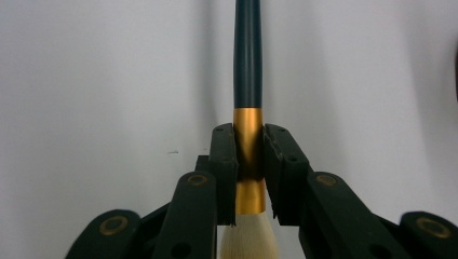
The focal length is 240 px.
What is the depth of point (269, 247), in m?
0.086
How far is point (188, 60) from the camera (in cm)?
14.1
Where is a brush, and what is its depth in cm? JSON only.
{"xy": [248, 242], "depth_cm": 8.6}
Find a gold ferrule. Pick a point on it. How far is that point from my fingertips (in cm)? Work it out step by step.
Where the fingertips would meet: pixel (247, 142), depth ≈ 11.2 cm
Gold ferrule: pixel (250, 196), depth ≈ 8.6 cm
Ahead = object depth - fingertip depth = 8.6 - 11.2 = -2.6 cm
Right of the fingertips ≈ -0.1 cm
Down from the fingertips ≈ 1.8 cm
Total distance = √(ahead² + right² + down²) = √((-2.6)² + (-0.1)² + 1.8²) = 3.2 cm
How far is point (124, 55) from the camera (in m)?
0.136
